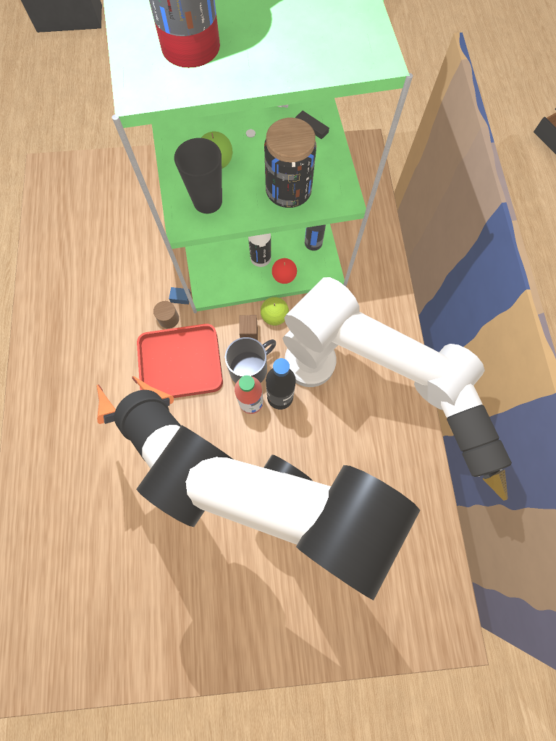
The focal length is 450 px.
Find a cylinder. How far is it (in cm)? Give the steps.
Location: (166, 314)
Opposite edges: (159, 302), (172, 327)
Size in pixels = sqrt((172 - 159)^2 + (327 - 302)^2) = 28 px
Physical size ≈ 6.4 cm
Depth = focal length * physical size / size in pixels = 450 * 6.4 / 28 = 102.9 cm
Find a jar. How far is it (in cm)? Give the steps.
Location: (289, 161)
Opposite edges: (265, 162), (314, 162)
Size in pixels = 314 - 265 = 49 px
Physical size ≈ 8.1 cm
Depth = focal length * physical size / size in pixels = 450 * 8.1 / 49 = 74.4 cm
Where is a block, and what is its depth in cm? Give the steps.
Location: (315, 123)
Opposite edges: (297, 115), (326, 134)
Size in pixels = sqrt((326 - 297)^2 + (134 - 115)^2) = 35 px
Physical size ≈ 7.1 cm
Depth = focal length * physical size / size in pixels = 450 * 7.1 / 35 = 91.3 cm
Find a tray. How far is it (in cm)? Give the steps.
Location: (181, 360)
Opposite edges: (138, 368), (219, 356)
Size in pixels = sqrt((219 - 138)^2 + (368 - 356)^2) = 82 px
Physical size ≈ 18.7 cm
Depth = focal length * physical size / size in pixels = 450 * 18.7 / 82 = 102.6 cm
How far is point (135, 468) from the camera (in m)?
0.97
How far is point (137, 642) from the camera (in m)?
0.88
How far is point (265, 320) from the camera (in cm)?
104.4
